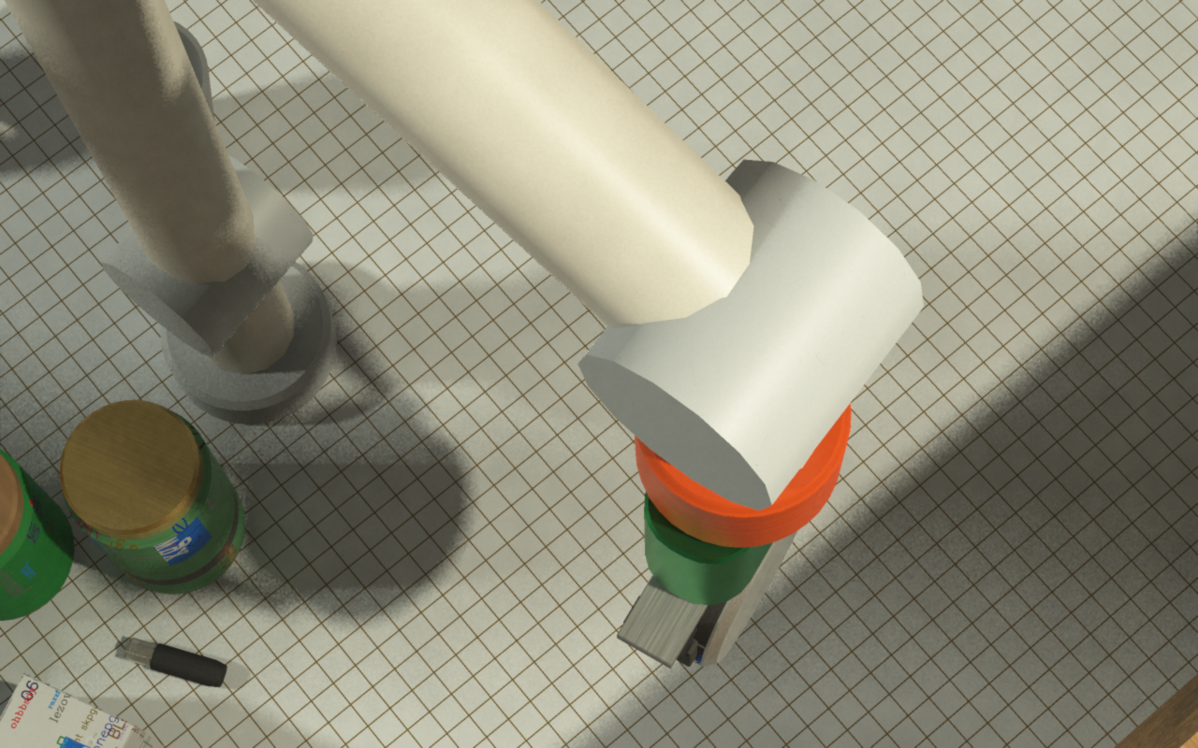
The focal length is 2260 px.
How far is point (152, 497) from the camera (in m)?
1.09
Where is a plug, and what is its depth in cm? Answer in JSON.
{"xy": [176, 662], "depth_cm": 119.2}
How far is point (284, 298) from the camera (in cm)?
118.9
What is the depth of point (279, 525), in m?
1.23
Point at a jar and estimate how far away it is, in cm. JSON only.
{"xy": [152, 496], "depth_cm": 109.1}
